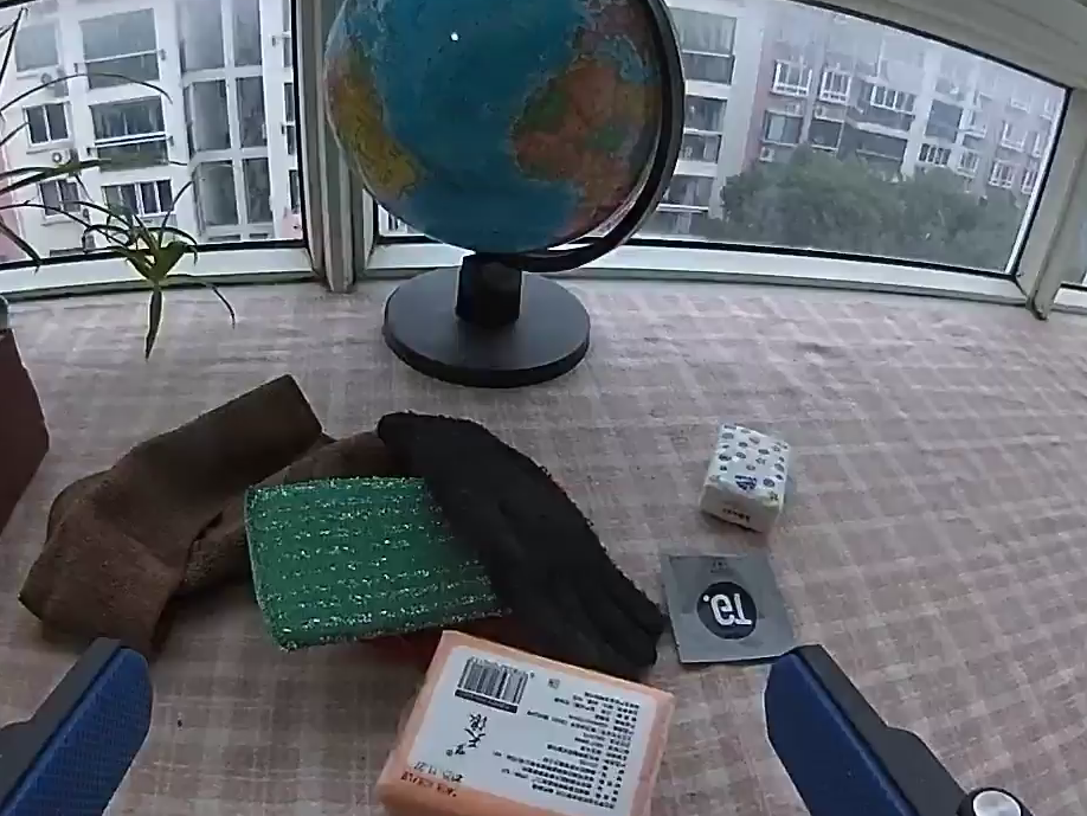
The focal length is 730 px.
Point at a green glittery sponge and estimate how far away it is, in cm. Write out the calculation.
Location: (370, 560)
Edge pixels: (251, 572), (456, 542)
Apparent size = sqrt((456 - 251)^2 + (572 - 542)^2) = 207 px
Physical size ≈ 9.9 cm
Depth = focal length * physical size / apparent size = 730 * 9.9 / 207 = 34.9 cm
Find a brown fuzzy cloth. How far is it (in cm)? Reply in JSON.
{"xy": [168, 513], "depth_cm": 39.7}
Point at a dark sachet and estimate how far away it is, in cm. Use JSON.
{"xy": [725, 608], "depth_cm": 38.8}
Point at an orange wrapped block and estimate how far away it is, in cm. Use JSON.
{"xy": [529, 756], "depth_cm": 27.8}
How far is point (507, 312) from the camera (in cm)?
59.3
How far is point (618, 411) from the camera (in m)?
0.539
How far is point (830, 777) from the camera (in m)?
0.082
